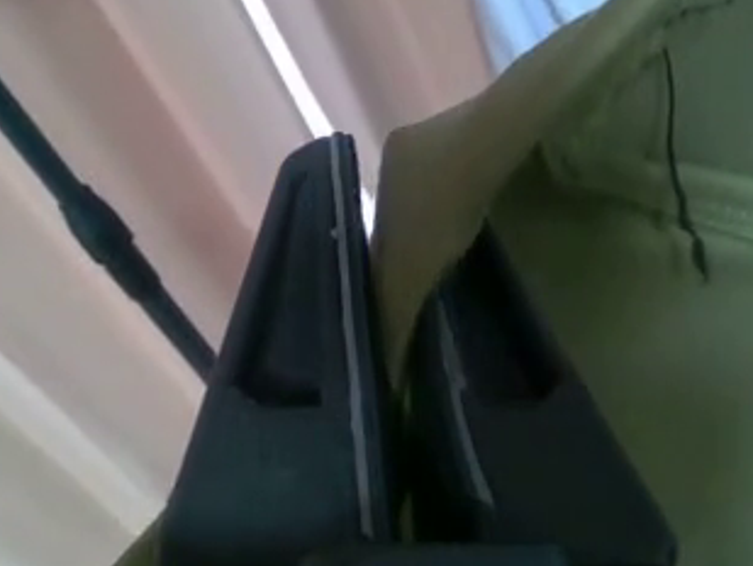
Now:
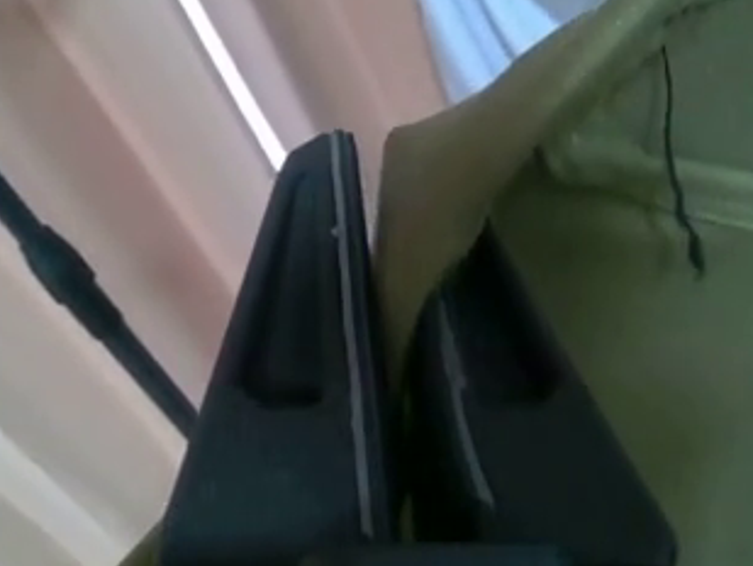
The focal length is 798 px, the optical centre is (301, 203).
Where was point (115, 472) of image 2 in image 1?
[146, 427]
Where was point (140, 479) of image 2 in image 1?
[171, 436]
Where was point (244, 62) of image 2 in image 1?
[285, 21]
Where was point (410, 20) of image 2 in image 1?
out of view
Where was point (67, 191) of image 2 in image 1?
[103, 149]
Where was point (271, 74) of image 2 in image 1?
[312, 34]
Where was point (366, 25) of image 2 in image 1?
out of view
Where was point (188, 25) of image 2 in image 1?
out of view
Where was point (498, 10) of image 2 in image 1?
out of view
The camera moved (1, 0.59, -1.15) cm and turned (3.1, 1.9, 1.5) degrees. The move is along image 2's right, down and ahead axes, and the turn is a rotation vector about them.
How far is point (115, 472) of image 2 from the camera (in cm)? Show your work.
Match in image 1: (146, 427)
Lens distortion: small
With the camera's turn undone = (146, 427) rotated by (-3.1, -1.9, -1.5) degrees = (122, 481)
Parallax in y = 481 - 472 = 9 px, too small to triangulate
Depth by eye ~ 97.9 cm
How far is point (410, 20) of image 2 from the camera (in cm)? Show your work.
Match in image 1: out of view, so can't triangulate
Depth by eye ~ 76.7 cm
